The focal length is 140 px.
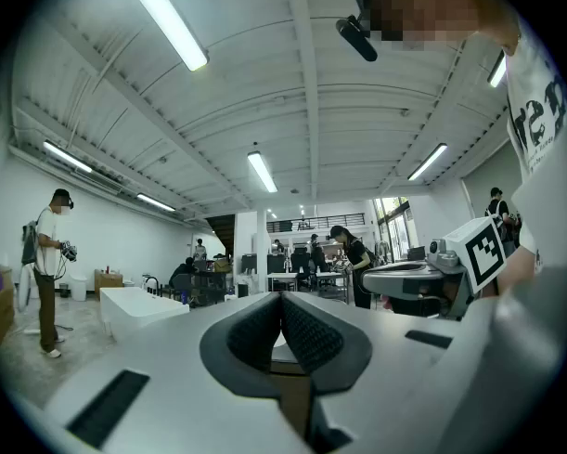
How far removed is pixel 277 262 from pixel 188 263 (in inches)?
101.07

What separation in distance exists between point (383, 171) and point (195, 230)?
23.171 ft

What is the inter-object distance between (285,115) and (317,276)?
3440 mm

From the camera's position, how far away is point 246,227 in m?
5.22

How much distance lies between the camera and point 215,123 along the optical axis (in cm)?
161.8

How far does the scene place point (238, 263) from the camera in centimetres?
443.1

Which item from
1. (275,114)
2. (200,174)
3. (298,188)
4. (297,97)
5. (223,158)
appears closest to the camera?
(297,97)

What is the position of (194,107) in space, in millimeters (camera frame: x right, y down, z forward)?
(-1161, -1574, 1295)

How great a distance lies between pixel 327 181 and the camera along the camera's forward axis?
136.21 inches

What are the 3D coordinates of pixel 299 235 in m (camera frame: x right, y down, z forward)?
(0.877, 0.466, 7.773)

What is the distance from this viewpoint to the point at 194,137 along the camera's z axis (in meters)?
1.80

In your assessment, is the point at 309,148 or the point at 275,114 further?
the point at 309,148

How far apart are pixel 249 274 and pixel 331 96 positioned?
13.664 ft

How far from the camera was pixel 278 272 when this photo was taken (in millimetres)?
4087

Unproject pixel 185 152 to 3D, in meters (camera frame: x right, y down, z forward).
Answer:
(-1.601, -1.211, 1.834)

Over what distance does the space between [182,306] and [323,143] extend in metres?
3.29

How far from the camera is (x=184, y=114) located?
135.6 centimetres

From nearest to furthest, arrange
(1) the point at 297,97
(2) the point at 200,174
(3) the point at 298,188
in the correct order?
(1) the point at 297,97 → (2) the point at 200,174 → (3) the point at 298,188

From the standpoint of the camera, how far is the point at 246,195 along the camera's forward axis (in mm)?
4017

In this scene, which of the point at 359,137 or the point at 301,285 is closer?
the point at 359,137

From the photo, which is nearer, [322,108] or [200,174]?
[322,108]

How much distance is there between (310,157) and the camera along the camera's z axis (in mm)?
2545

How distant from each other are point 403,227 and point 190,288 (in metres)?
9.19
